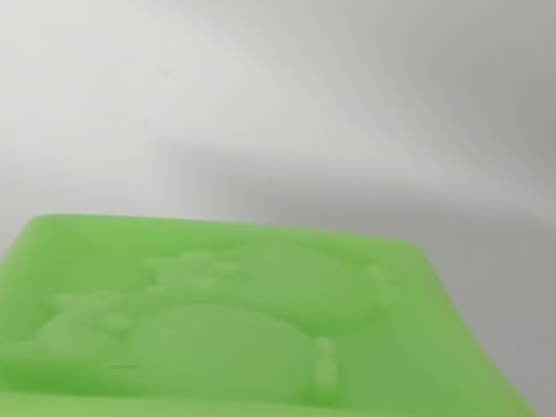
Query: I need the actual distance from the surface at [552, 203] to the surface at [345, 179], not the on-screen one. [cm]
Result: 4.3 centimeters
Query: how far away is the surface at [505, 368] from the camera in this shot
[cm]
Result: 18.1 centimeters
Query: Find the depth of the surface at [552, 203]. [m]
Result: 0.172 meters
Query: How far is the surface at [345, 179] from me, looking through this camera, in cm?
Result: 16.8 centimeters
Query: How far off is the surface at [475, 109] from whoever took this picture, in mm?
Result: 166 millimeters
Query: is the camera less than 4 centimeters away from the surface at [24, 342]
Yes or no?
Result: No
